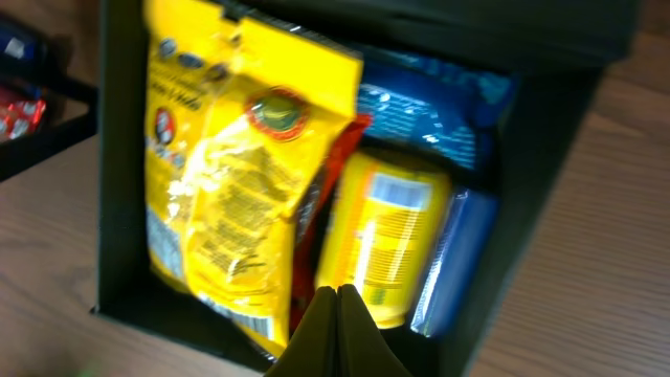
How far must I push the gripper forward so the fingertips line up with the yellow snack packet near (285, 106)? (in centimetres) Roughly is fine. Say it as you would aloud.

seven centimetres

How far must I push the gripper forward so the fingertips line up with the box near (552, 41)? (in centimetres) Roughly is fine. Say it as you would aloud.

five centimetres

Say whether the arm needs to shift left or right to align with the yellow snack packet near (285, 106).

left

